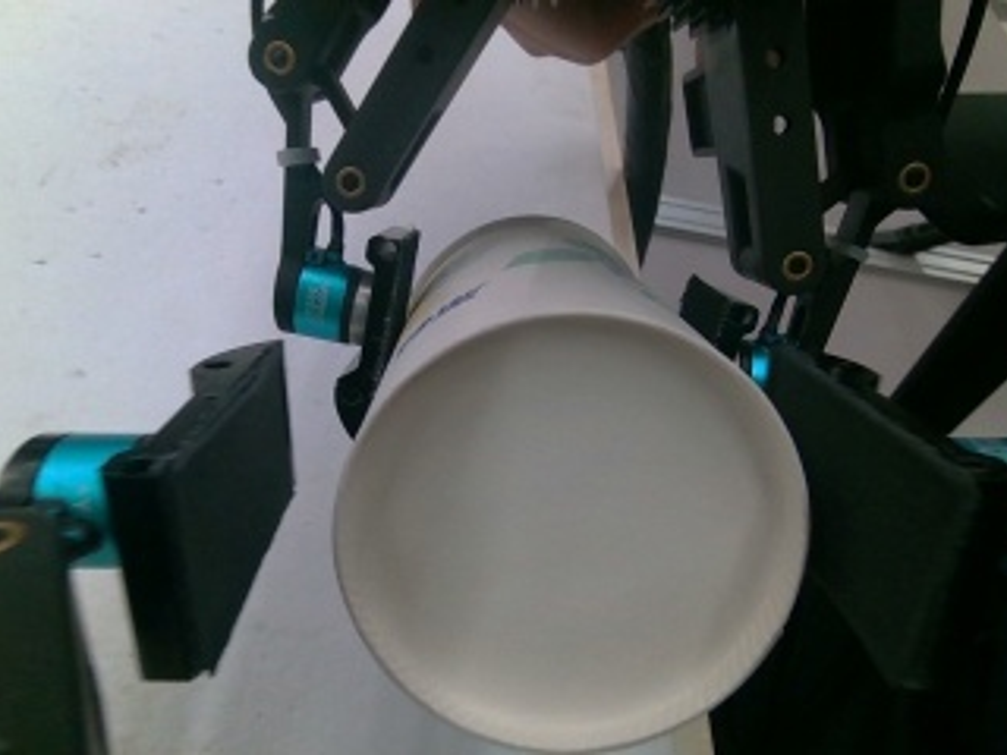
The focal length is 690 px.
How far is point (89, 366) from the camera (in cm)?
23.2
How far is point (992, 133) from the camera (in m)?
0.28
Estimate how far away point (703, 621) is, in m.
0.08
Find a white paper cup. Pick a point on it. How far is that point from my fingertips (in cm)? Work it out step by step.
Where the fingertips would meet: pixel (521, 421), depth ~ 11.4 cm
White paper cup: pixel (571, 526), depth ~ 7.7 cm
Forward = object depth - fingertip depth = 7.7 - 11.4 = -3.7 cm
Right of the fingertips ~ 0.3 cm
Down from the fingertips ~ 0.9 cm
Straight-line distance = sqrt(forward**2 + right**2 + down**2) = sqrt((-3.7)**2 + 0.3**2 + 0.9**2) = 3.8 cm
